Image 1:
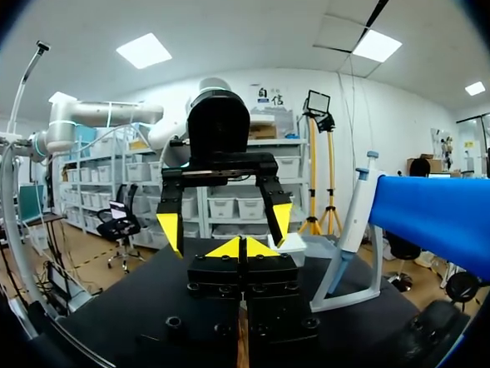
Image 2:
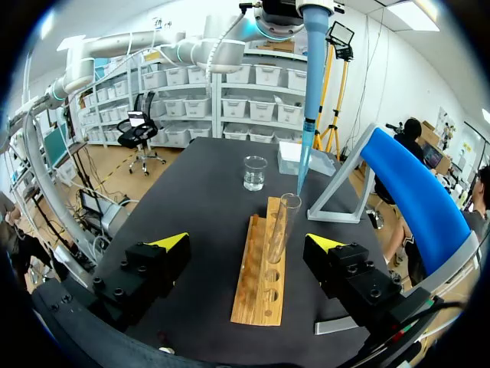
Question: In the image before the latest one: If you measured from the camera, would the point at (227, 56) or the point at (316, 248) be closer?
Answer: point at (316, 248)

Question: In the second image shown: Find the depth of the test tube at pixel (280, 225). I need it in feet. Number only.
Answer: 0.6

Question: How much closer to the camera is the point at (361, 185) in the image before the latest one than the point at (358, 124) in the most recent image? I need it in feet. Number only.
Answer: 6.0

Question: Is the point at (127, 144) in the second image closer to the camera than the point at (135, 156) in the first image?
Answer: Yep

